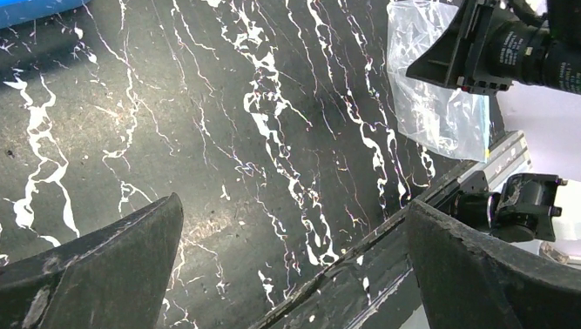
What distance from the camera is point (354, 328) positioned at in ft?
1.475

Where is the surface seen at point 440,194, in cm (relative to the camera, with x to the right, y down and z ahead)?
(22.8, 4.6, 57.0)

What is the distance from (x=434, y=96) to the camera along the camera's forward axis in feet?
1.741

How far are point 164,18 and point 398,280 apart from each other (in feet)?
1.381

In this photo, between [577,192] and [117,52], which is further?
[577,192]

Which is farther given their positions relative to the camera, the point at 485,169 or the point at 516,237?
the point at 485,169

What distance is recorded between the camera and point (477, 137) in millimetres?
547

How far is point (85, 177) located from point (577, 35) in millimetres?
397

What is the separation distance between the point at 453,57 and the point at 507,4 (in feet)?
0.223

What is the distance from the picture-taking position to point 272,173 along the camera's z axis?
40.2 cm

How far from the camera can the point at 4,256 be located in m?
0.266

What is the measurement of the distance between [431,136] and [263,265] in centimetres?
31.5

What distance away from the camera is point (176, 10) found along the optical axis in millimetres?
353

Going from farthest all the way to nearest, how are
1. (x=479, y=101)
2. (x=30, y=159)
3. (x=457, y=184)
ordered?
(x=457, y=184) > (x=479, y=101) > (x=30, y=159)

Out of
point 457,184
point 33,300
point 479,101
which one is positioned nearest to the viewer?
point 33,300

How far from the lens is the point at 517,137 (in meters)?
0.746

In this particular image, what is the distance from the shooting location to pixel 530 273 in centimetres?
7.1

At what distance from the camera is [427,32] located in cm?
54.8

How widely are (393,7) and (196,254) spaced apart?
441 millimetres

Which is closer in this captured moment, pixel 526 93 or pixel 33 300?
pixel 33 300

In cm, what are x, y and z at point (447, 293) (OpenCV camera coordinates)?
(4.3, 3.6, 10.3)

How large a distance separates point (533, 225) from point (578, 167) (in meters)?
0.339

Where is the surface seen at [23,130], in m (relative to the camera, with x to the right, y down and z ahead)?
(-0.197, -0.025, 0.277)
